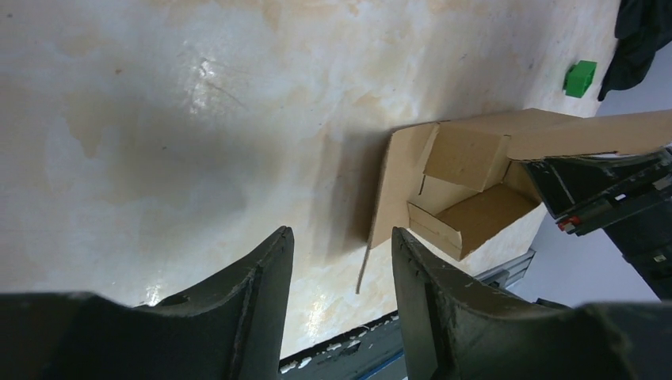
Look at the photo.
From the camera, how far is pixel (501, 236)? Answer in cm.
about 52.1 centimeters
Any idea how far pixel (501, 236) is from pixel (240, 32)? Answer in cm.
about 50.3 centimeters
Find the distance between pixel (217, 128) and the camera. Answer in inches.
about 5.2 inches
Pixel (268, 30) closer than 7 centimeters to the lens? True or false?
false
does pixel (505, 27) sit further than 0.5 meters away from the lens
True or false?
false
